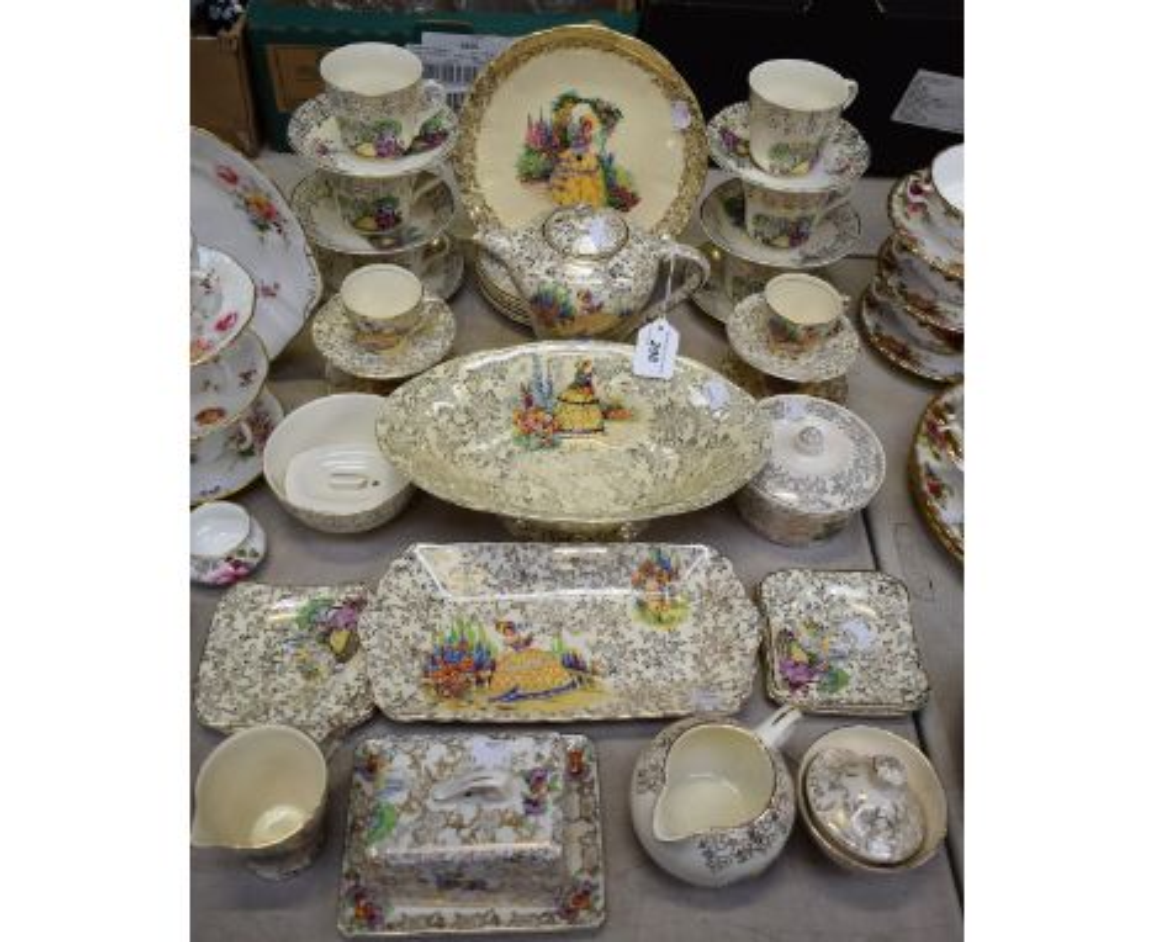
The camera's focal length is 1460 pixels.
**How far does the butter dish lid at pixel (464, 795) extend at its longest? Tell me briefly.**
130 mm, roughly.

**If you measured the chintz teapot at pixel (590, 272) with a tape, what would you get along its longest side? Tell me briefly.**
Probably 195 mm.

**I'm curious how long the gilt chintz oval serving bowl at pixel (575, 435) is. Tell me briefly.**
Probably 334 mm.

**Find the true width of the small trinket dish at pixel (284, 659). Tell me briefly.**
Somewhere near 129 mm.

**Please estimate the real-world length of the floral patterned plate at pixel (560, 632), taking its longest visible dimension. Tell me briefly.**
312 mm.

